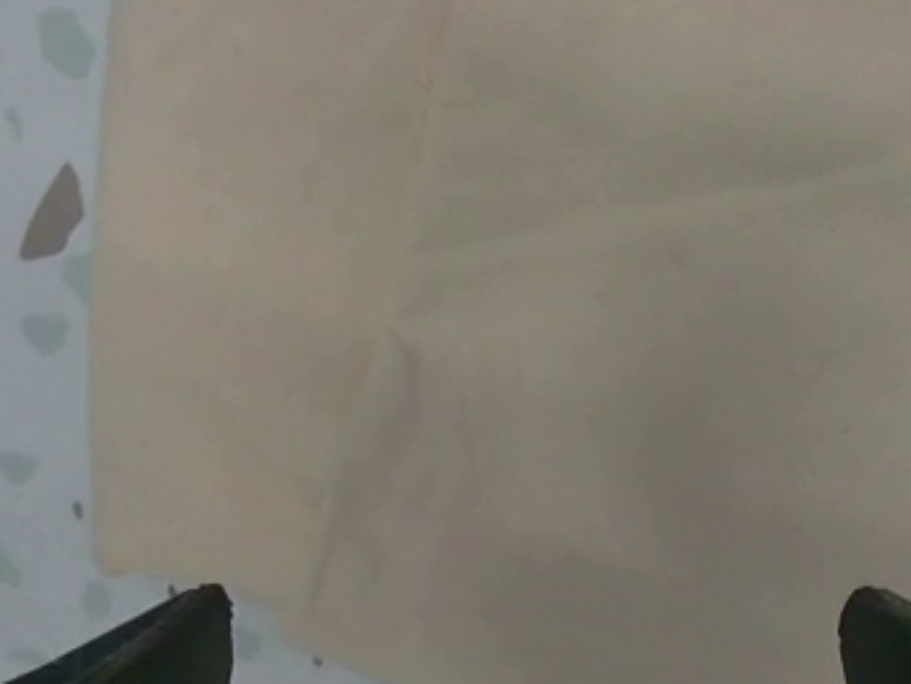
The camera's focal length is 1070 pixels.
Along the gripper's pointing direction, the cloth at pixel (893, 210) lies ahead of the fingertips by 0.083 m.
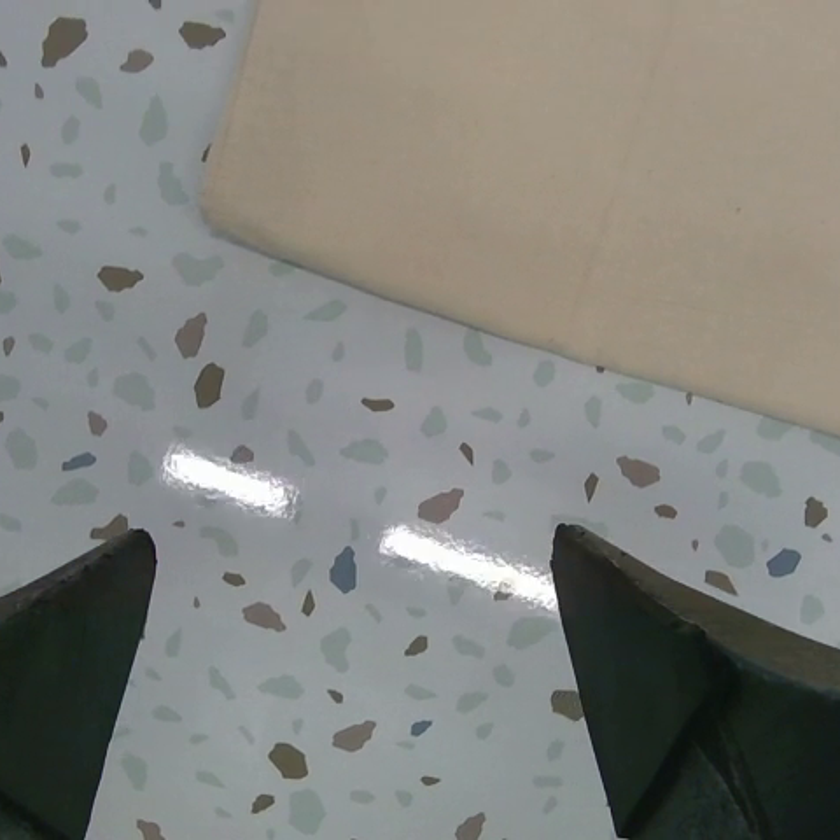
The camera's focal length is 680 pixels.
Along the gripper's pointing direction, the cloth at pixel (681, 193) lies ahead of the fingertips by 0.182 m.
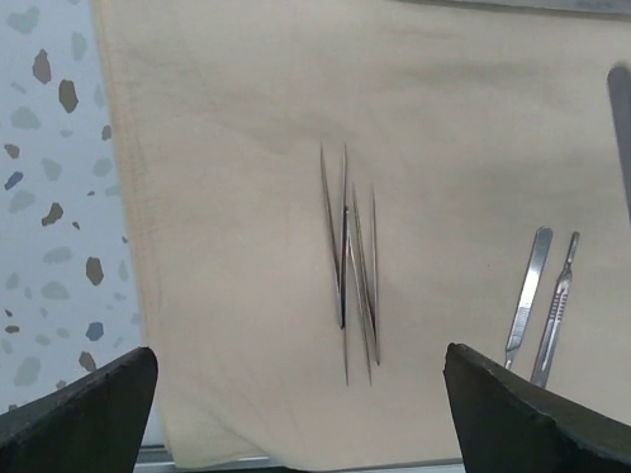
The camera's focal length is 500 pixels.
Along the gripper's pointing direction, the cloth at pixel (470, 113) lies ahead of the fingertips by 0.219 m.
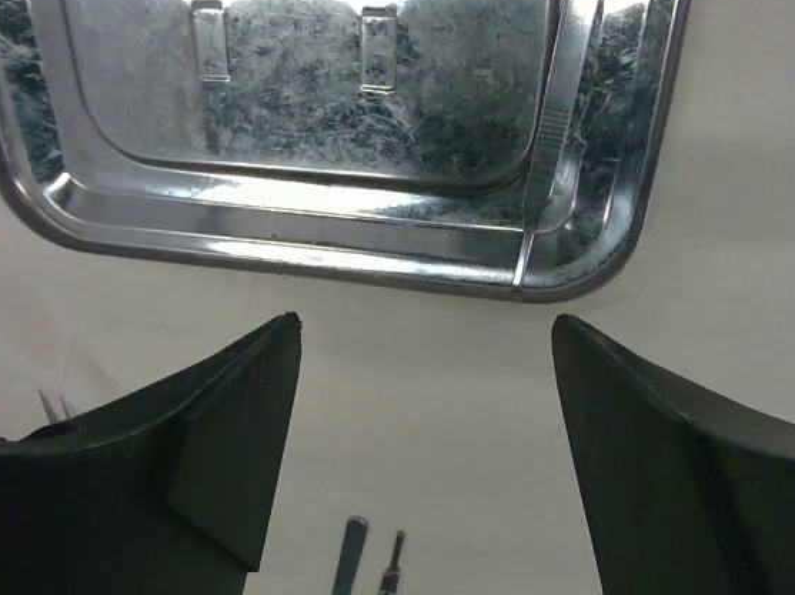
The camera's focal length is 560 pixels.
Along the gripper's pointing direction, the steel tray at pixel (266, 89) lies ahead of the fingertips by 0.095 m.
